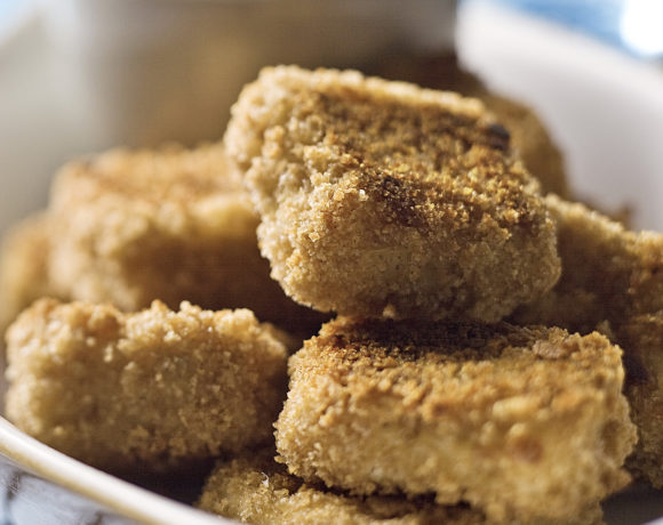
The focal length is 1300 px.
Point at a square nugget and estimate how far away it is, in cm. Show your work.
Position in the image: (461, 414)
Opposite edges: (286, 404), (632, 428)
Apparent size = sqrt((632 - 286)^2 + (428 - 404)^2) = 347 px
Physical size ≈ 3.9 cm
Distance = focal length * physical size / apparent size = 1300 * 3.9 / 347 = 14.6 cm
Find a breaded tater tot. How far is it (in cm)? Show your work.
Position in the image: (390, 199)
Opposite edges: (232, 119), (554, 281)
Apparent size = sqrt((554 - 232)^2 + (281 - 119)^2) = 360 px
Physical size ≈ 4.6 cm
Distance = focal length * physical size / apparent size = 1300 * 4.6 / 360 = 16.6 cm
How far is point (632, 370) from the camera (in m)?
0.162
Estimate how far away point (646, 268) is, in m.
0.171
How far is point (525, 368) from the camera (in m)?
0.146
